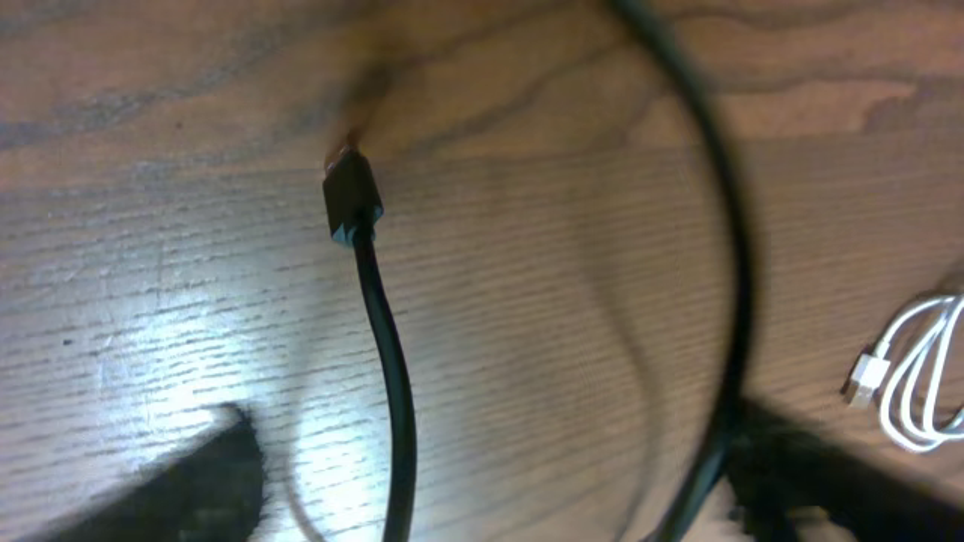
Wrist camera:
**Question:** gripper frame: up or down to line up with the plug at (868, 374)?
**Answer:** down

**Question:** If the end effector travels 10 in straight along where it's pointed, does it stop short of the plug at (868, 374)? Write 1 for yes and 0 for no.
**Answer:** 0

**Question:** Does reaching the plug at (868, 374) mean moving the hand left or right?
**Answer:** right

